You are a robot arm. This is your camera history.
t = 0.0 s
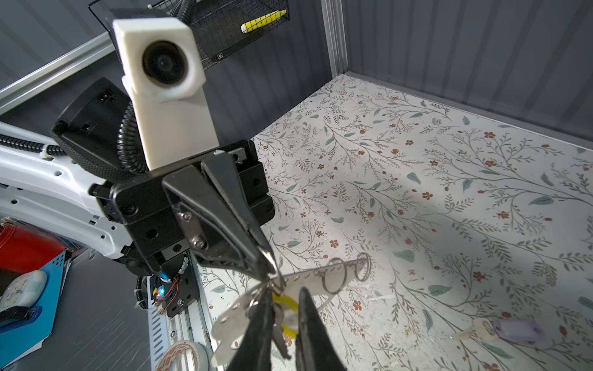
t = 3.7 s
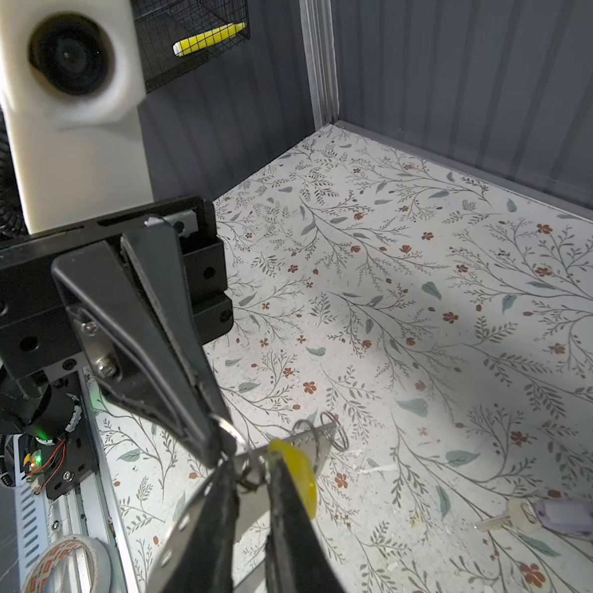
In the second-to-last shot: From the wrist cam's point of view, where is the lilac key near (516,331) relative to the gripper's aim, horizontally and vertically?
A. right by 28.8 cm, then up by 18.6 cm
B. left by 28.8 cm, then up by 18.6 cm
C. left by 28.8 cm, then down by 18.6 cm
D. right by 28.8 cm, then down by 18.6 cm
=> D
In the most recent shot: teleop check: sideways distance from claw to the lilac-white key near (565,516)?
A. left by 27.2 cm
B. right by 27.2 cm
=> B
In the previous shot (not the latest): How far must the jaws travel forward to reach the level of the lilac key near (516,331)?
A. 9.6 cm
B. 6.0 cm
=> A
